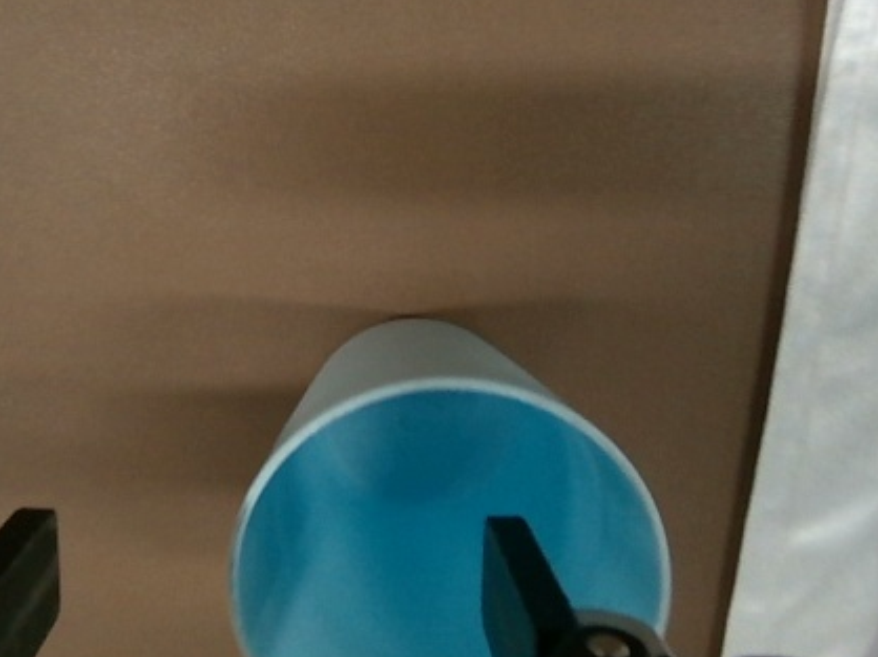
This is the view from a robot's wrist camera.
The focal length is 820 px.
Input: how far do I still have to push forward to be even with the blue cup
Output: 6.0 centimetres.
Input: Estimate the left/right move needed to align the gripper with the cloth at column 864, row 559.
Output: 16.0 centimetres right.
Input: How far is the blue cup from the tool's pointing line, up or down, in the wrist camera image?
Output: 0.6 centimetres up.
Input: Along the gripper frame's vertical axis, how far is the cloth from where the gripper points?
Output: 2.7 centimetres down.
